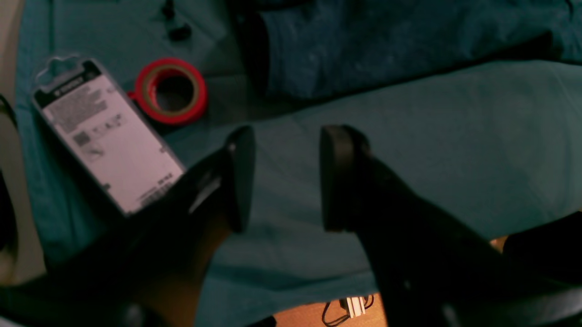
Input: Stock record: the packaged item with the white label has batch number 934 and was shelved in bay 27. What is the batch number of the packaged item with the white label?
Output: Batch number 934
Input: What is the distance between the surface at column 358, row 267 and the surface at column 463, row 160, measured point to point? No need to be exact. Tell me briefly.
Output: Approximately 13 centimeters.
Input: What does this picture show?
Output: A robot's or hand-held gripper's dark jaws reach over a teal cloth-covered surface holding a roll of red tape, a package with a white label and a folded dark blue-grey cloth.
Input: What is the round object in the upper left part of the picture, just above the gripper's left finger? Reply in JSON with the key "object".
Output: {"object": "roll of red tape"}
